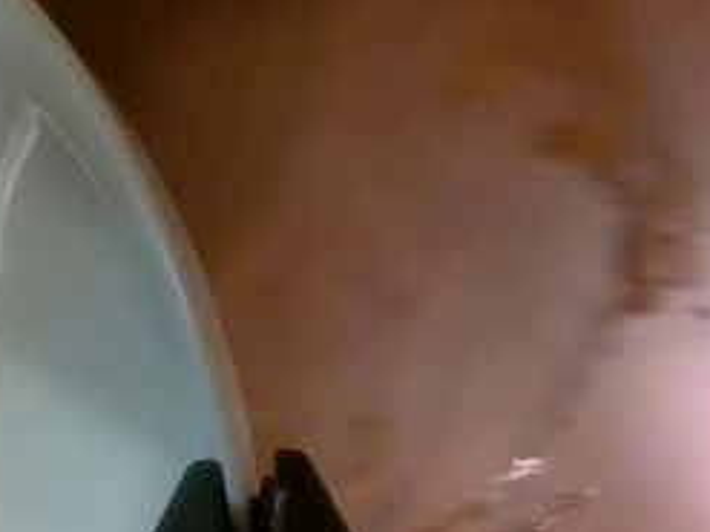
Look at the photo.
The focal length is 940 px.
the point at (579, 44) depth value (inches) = 5.8
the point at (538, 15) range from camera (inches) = 5.8
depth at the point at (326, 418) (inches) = 7.1
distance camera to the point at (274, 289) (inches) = 6.8
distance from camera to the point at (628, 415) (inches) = 6.7
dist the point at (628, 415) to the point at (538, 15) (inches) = 2.8
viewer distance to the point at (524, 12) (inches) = 5.8
